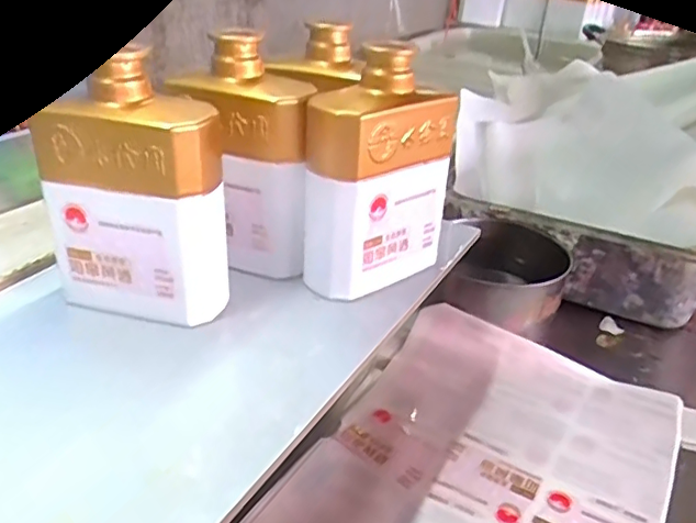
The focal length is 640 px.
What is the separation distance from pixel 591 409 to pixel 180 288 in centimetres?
35.2

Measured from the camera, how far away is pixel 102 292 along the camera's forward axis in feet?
1.356

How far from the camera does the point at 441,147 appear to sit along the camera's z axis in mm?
450

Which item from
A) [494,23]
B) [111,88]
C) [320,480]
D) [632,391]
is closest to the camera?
[111,88]

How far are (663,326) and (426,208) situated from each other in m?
0.331

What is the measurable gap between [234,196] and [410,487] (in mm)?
244

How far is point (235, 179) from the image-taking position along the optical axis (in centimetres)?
44.9

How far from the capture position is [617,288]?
0.641 metres

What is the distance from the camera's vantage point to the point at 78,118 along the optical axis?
14.19 inches

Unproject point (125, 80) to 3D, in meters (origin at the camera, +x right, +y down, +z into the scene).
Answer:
(-0.127, -0.103, 0.365)

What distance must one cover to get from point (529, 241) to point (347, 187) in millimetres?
316

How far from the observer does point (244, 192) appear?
450 millimetres

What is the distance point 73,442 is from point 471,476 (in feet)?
0.958

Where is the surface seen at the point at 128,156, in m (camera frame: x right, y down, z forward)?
(-0.125, -0.060, 0.363)

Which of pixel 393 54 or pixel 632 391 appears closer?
pixel 393 54

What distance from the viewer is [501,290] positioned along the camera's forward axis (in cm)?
56.5

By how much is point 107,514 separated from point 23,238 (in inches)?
8.45

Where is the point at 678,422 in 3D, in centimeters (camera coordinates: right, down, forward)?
(26.5, 12.9, 50.9)

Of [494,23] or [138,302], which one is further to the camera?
[494,23]

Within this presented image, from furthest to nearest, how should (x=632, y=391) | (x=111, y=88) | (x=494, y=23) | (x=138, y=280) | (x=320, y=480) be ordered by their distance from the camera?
(x=494, y=23) > (x=632, y=391) > (x=320, y=480) > (x=138, y=280) > (x=111, y=88)

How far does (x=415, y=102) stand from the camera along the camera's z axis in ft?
1.402

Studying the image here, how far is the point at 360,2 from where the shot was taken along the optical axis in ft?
3.752

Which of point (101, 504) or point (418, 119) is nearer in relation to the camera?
point (418, 119)
